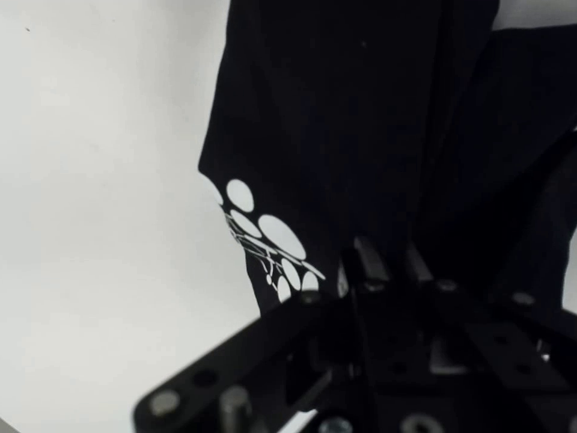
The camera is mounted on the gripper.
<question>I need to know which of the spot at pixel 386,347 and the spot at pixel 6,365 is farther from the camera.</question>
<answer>the spot at pixel 6,365</answer>
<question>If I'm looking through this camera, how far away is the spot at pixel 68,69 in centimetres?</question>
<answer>33.9 cm</answer>
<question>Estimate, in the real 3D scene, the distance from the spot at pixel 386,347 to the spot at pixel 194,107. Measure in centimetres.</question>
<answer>26.9 cm</answer>
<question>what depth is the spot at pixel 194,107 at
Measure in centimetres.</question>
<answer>32.5 cm</answer>
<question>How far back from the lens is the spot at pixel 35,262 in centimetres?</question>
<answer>44.9 cm</answer>
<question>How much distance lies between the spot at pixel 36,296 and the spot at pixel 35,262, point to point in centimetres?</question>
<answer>4.8 cm</answer>
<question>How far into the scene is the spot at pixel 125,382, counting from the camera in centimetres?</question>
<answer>50.3 cm</answer>
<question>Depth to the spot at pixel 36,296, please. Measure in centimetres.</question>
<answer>47.4 cm</answer>
